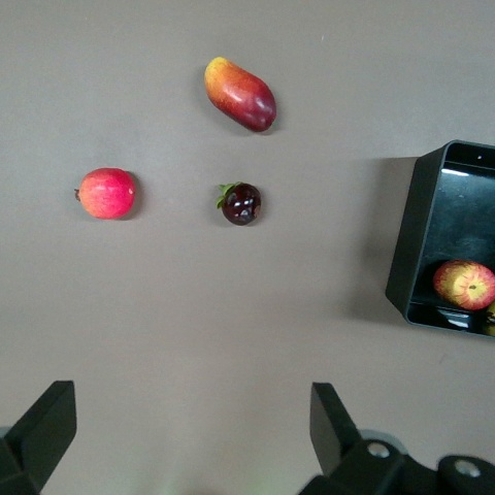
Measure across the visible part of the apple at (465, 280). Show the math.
Physical size ~ 6.7 cm
Edge pixels: (459, 307), (471, 261)
Size in pixels = sqrt((471 - 459)**2 + (307 - 261)**2) = 48 px
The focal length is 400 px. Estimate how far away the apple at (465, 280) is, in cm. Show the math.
Depth = focal length * physical size / size in pixels = 400 * 6.7 / 48 = 55.8 cm
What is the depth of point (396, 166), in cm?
59.8
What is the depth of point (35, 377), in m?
0.68
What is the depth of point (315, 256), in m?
0.62
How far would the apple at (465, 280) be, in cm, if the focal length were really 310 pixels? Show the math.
Depth = focal length * physical size / size in pixels = 310 * 6.7 / 48 = 43.3 cm
